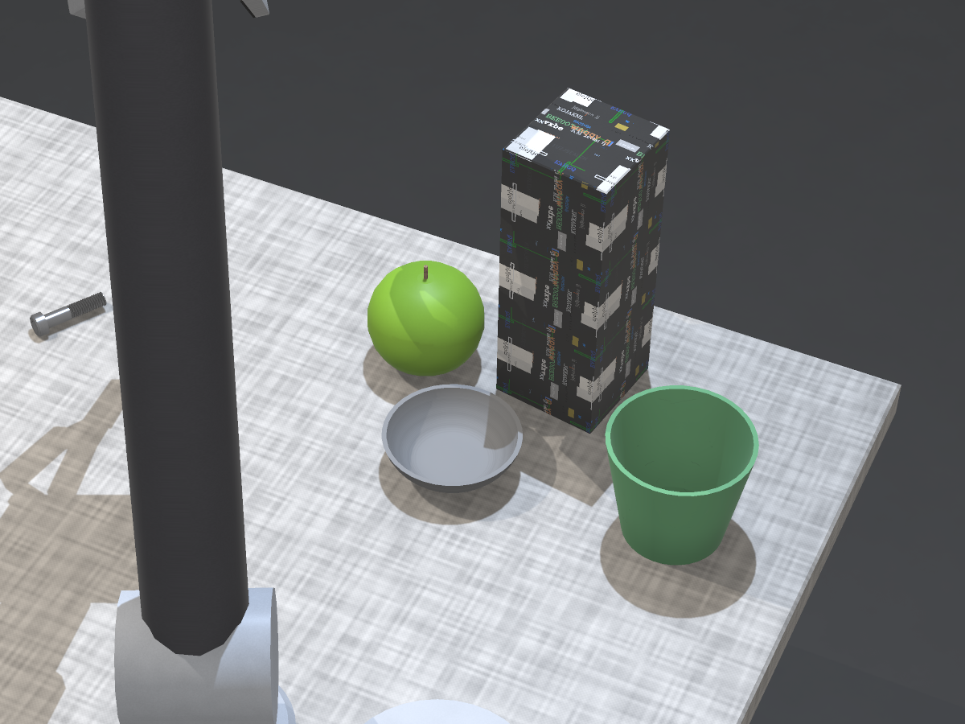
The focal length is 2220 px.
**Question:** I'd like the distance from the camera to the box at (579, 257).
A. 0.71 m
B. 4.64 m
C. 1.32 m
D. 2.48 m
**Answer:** C.

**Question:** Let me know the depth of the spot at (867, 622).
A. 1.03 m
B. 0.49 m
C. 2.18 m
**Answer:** C.

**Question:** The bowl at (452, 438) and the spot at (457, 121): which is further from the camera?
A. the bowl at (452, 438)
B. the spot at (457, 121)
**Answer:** B.

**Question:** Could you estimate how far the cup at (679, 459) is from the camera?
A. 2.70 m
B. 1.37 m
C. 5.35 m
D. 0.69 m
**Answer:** B.

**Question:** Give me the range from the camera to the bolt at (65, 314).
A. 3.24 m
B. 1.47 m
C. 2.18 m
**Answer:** B.

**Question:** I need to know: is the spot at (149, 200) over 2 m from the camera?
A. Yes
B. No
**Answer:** B.

